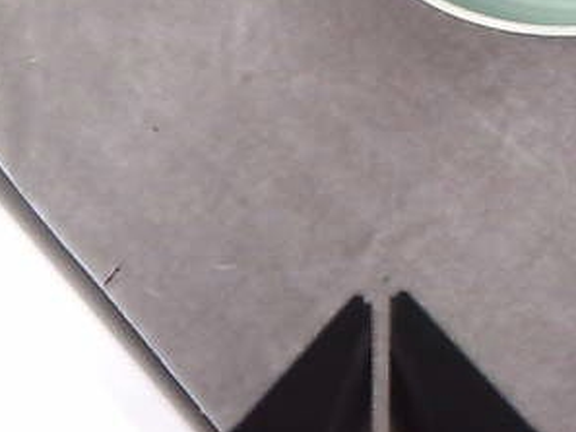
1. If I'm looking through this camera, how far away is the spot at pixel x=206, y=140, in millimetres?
350 millimetres
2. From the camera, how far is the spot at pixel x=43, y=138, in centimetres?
38.6 centimetres
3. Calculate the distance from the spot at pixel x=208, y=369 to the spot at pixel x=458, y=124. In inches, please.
5.1 inches
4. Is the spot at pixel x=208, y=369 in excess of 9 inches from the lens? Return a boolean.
true
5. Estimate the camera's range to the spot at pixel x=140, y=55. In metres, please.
0.370 metres
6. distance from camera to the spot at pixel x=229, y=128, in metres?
0.346 metres
